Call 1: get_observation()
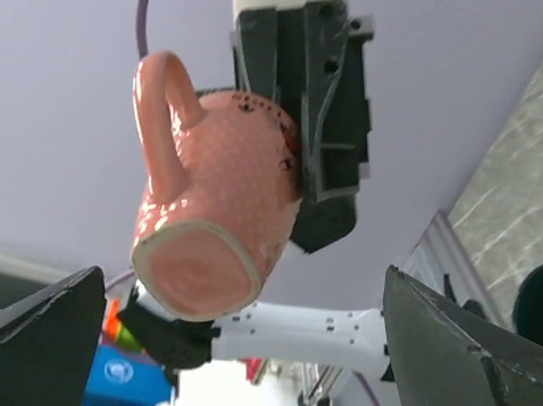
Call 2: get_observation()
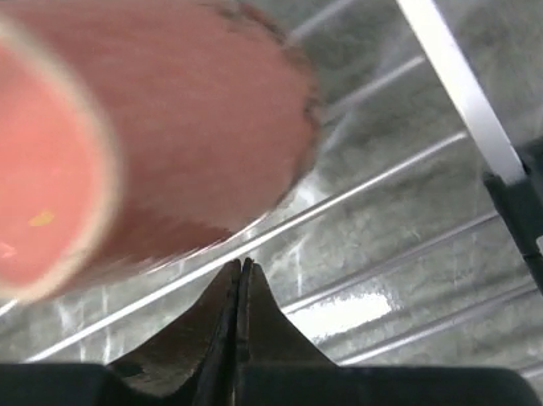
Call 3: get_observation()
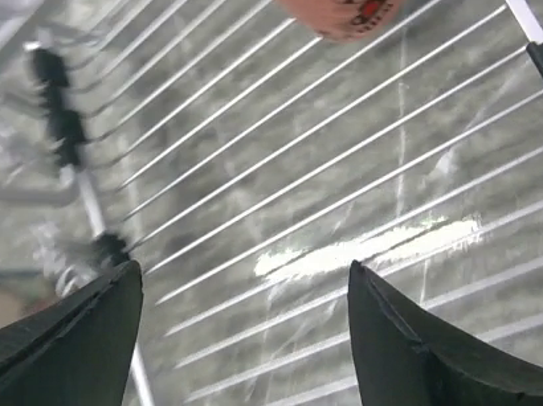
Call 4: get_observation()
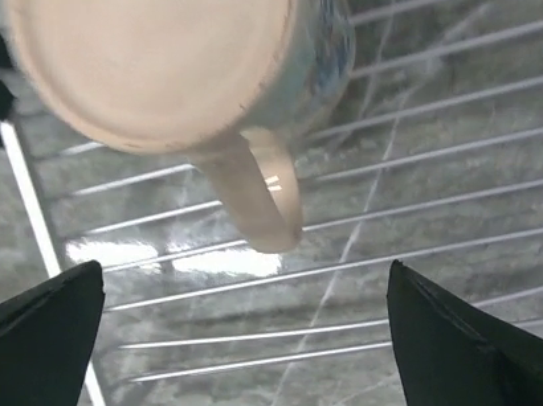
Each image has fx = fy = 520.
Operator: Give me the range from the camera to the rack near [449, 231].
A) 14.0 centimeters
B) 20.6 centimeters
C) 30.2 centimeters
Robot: C) 30.2 centimeters
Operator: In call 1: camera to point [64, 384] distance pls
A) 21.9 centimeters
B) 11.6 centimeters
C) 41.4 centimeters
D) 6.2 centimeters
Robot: B) 11.6 centimeters
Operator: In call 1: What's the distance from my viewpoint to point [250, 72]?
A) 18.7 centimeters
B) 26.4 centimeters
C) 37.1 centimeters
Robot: B) 26.4 centimeters
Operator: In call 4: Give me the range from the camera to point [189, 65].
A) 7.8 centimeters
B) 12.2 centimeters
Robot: B) 12.2 centimeters
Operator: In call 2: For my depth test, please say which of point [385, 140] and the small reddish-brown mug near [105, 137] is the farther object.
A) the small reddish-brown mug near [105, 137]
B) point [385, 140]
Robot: B) point [385, 140]
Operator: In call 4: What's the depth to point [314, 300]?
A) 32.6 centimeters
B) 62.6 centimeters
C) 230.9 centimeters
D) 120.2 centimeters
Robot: A) 32.6 centimeters
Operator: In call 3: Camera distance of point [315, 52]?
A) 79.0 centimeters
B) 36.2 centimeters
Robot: B) 36.2 centimeters
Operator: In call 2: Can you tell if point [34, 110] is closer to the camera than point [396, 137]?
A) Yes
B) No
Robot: A) Yes
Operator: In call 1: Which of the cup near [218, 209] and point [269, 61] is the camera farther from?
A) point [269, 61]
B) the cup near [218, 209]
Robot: A) point [269, 61]
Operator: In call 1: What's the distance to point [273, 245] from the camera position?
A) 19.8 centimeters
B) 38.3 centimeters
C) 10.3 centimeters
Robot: A) 19.8 centimeters
